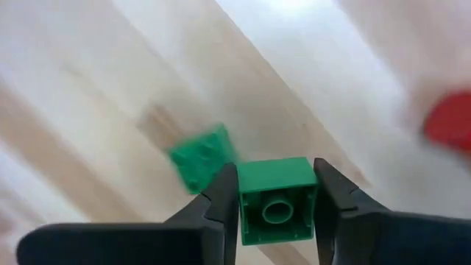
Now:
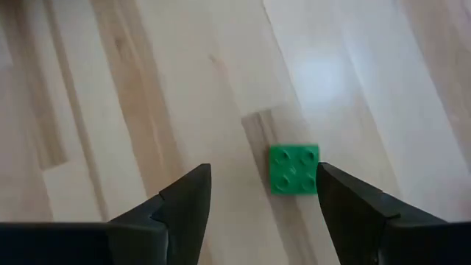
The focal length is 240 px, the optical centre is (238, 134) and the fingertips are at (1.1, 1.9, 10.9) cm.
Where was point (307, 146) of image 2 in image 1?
[213, 129]
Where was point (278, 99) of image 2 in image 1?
[159, 87]
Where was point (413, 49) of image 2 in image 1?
out of view
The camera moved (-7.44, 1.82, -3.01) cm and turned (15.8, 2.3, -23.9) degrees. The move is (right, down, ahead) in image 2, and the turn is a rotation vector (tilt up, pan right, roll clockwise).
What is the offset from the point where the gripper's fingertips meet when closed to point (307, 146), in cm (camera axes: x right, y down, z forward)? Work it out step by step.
In image 1: (213, 129)
Lens distortion: small
Corrected for the turn = (213, 129) rotated by (-15.8, -2.3, 23.9) degrees = (193, 182)
Parallax in x = 193 - 307 = -114 px
Pixels from centre = 193 - 238 = -45 px
Depth = (focal length × move right - pixels from centre × move ahead) / parallax = (240 × (-7.44) - (-45) × (-3.01)) / (-114) = (-1785.6 - 135.45) / (-114) = -1921.05 / (-114) = 16.9 cm
Right of the camera = (x - centre x) × depth / focal length = (307 - 238) × 16.9 / 240 = 4.9 cm
Down from the camera = (y - centre y) × depth / focal length = (146 - 134) × 16.9 / 240 = 0.8 cm
From the fingertips = (right, down, depth) - fingertips = (4.9, 0.8, 16.9) - (1.1, 1.9, 10.9) = (3.8, -1.1, 6.0) cm
Between the fingers? no
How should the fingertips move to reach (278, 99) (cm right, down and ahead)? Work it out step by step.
In image 1: (159, 87)
Lens distortion: small
Corrected for the turn = (159, 87) rotated by (-15.8, -2.3, 23.9) degrees = (163, 122)
Parallax in x = 163 - 278 = -115 px
Pixels from centre = 163 - 238 = -75 px
Depth = (focal length × move right - pixels from centre × move ahead) / parallax = (240 × (-7.44) - (-75) × (-3.01)) / (-115) = (-1785.6 - 225.75) / (-115) = -2011.35 / (-115) = 17.5 cm
Right of the camera = (x - centre x) × depth / focal length = (278 - 238) × 17.5 / 240 = 2.9 cm
Down from the camera = (y - centre y) × depth / focal length = (99 - 134) × 17.5 / 240 = -2.6 cm
From the fingertips = (right, down, depth) - fingertips = (2.9, -2.6, 17.5) - (1.1, 1.9, 10.9) = (1.8, -4.5, 6.6) cm
Between the fingers? no
